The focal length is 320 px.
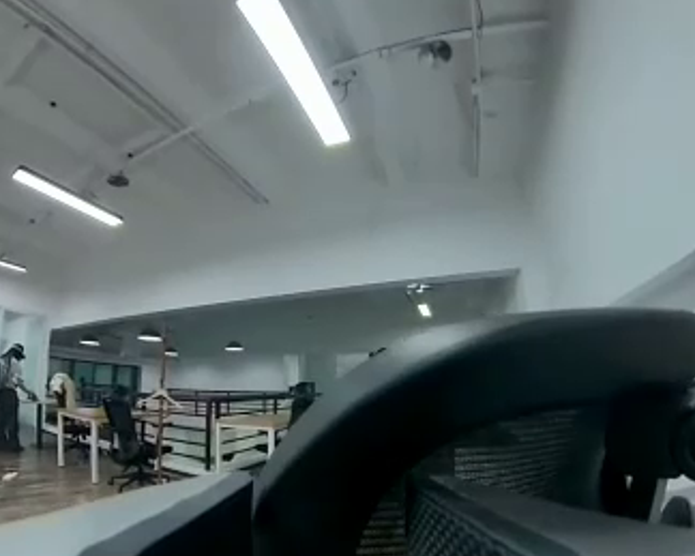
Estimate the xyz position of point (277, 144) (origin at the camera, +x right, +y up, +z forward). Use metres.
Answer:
(-0.679, 1.334, 3.110)

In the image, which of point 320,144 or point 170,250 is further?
point 170,250

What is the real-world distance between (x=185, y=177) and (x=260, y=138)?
119.1cm

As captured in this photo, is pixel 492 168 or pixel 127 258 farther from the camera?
pixel 127 258

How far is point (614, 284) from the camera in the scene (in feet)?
4.491

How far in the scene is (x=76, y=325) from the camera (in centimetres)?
481.0

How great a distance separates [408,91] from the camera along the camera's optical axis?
2422 millimetres

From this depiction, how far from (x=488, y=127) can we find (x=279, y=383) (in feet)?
15.081

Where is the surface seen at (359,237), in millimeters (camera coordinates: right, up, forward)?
(126, 439, 3467)

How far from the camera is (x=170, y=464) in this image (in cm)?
346.8

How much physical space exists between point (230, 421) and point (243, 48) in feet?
11.643

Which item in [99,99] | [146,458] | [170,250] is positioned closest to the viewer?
[99,99]

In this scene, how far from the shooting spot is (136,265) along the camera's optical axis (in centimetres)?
458.5

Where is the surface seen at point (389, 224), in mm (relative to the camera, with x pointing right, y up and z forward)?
(439, 568, 3401)

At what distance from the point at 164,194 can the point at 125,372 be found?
343.7 cm

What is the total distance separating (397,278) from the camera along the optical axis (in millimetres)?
3194

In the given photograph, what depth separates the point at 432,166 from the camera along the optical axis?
334.5 cm

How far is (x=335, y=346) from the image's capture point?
17.008ft

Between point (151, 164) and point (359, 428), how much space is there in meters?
4.052

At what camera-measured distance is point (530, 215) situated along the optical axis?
288.0cm

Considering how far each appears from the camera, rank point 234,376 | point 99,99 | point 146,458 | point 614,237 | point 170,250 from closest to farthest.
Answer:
1. point 614,237
2. point 99,99
3. point 146,458
4. point 170,250
5. point 234,376

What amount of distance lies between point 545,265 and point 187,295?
4110mm

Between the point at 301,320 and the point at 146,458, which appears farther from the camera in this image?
the point at 301,320
